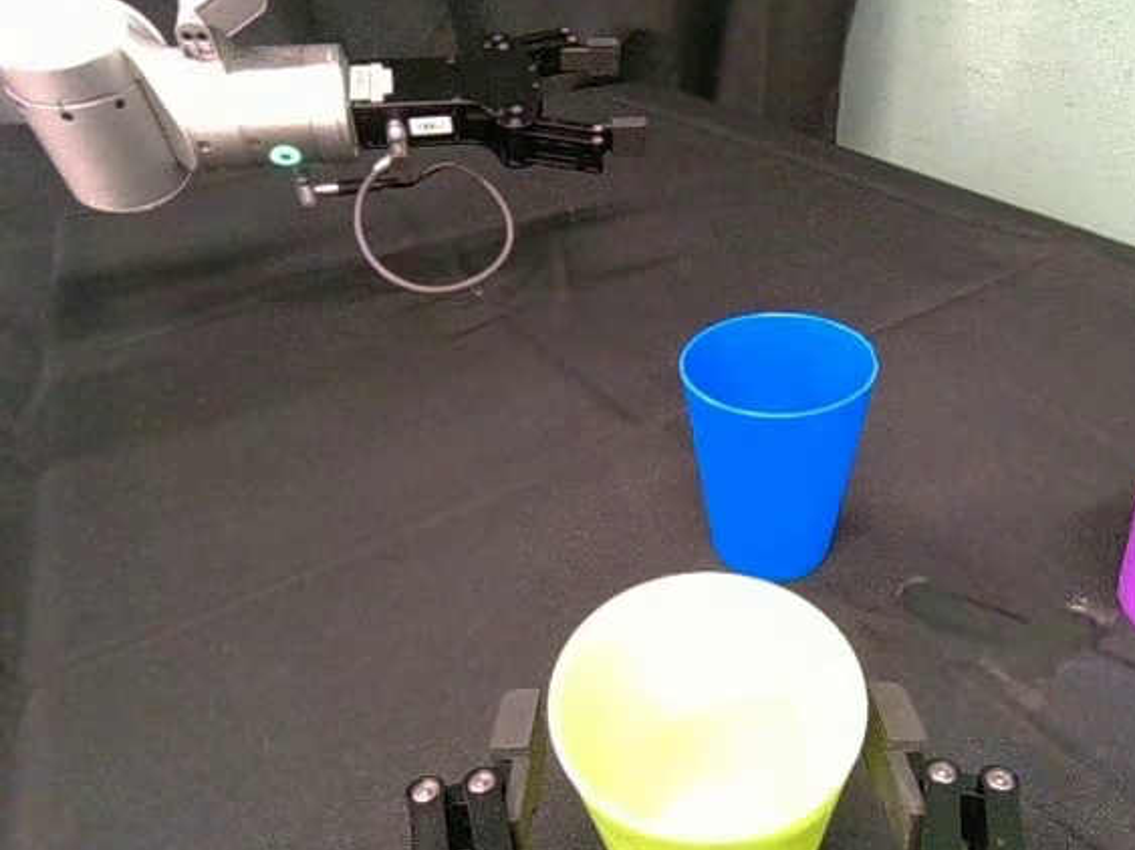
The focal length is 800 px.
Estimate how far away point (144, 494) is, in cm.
35.9
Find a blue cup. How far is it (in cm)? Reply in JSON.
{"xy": [777, 381], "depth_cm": 29.3}
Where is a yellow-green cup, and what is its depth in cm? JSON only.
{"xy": [710, 699], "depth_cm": 18.1}
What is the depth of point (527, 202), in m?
0.613
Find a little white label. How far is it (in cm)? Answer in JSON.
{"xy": [428, 125], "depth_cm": 40.6}
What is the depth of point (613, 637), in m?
0.170
